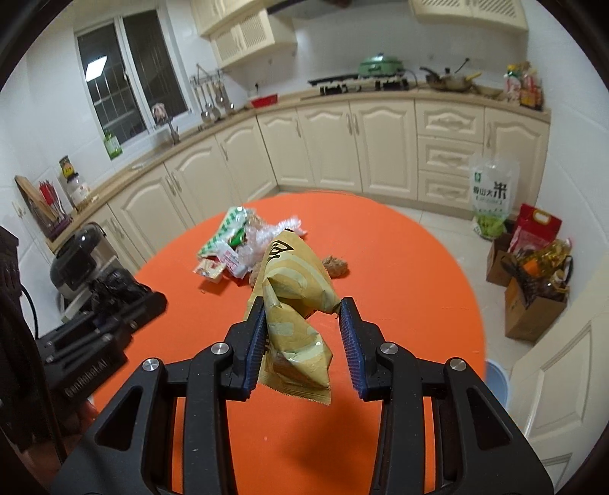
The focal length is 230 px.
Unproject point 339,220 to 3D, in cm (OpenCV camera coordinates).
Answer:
(6.2, -4.4, 38.2)

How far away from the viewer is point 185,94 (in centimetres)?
169.3

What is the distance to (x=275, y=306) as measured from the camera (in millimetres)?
108

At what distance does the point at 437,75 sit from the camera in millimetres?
930

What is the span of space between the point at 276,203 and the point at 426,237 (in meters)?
0.300

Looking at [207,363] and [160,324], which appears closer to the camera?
[207,363]

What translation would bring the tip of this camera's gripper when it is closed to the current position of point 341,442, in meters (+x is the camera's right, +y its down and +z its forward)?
(0.032, 0.125, 0.014)

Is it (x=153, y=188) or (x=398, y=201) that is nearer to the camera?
(x=153, y=188)

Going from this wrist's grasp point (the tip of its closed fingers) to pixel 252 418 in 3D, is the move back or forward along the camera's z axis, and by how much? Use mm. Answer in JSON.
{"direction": "forward", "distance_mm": 46}

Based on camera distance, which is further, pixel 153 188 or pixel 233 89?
pixel 233 89

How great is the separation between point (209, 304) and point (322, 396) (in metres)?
0.246

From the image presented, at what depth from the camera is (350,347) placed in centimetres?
9.1

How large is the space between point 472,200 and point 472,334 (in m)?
1.305

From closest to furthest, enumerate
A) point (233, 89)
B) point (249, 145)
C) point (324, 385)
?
point (324, 385), point (249, 145), point (233, 89)

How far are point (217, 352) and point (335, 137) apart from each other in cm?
165.2

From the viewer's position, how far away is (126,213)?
111.5 cm

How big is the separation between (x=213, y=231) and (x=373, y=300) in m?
0.350

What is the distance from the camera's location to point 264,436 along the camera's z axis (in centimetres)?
15.9

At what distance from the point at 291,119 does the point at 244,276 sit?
159.8cm

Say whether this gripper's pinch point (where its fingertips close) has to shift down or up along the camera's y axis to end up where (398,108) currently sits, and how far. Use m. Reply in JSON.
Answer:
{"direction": "up", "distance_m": 0.846}

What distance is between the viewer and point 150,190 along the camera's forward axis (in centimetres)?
121.1

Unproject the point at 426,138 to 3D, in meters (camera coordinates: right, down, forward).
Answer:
(0.732, -0.638, 1.142)

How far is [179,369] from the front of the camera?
70mm

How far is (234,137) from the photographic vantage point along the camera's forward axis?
64.15 inches

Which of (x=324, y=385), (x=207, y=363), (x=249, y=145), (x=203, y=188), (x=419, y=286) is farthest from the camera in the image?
(x=249, y=145)

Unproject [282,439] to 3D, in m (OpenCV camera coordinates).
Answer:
(-0.017, 0.168, 0.154)

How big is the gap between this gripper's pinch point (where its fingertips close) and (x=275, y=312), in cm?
2.7
